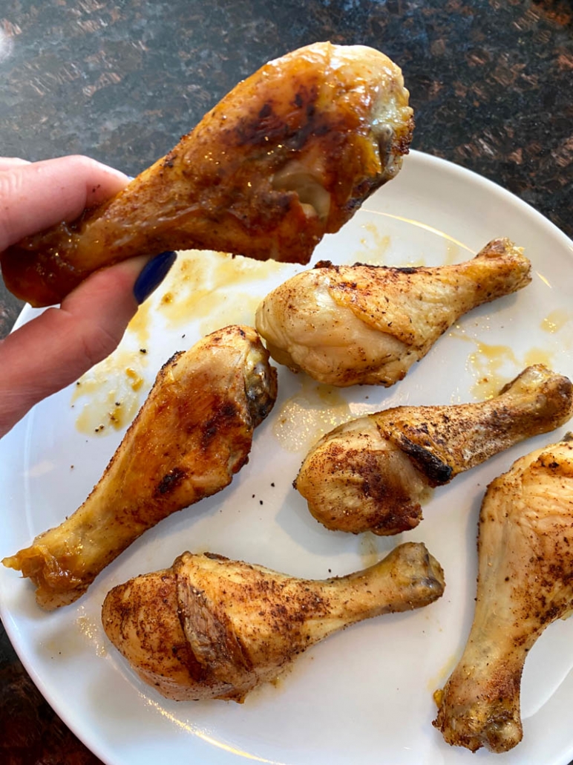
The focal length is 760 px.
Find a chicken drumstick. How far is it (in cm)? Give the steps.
Position in the image: (249, 618)
Edges: (113, 643), (443, 579)
Span in the image = √((443 − 113)² + (643 − 579)²) = 336 px
Physical span ≈ 12.0 cm
Distance from the camera = focal length × physical span / span in the image = 760 × 12.0 / 336 = 27.1 cm
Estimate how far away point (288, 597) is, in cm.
28.0
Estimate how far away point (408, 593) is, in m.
0.287
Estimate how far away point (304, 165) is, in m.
0.219
